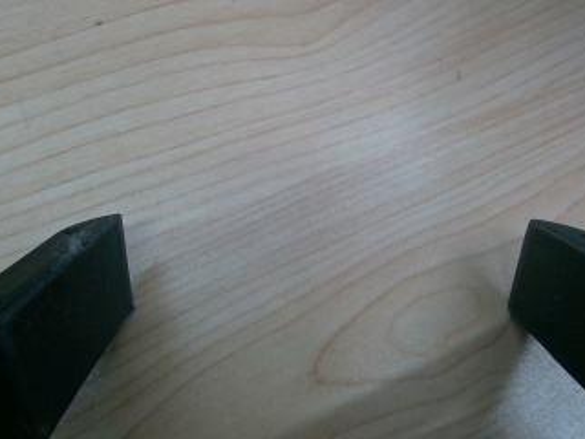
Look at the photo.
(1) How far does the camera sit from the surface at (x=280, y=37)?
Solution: 13.4 centimetres.
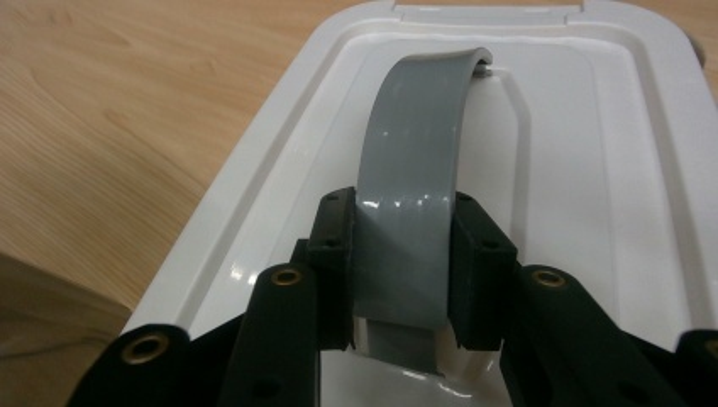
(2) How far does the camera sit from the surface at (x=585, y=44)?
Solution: 16.6 centimetres.
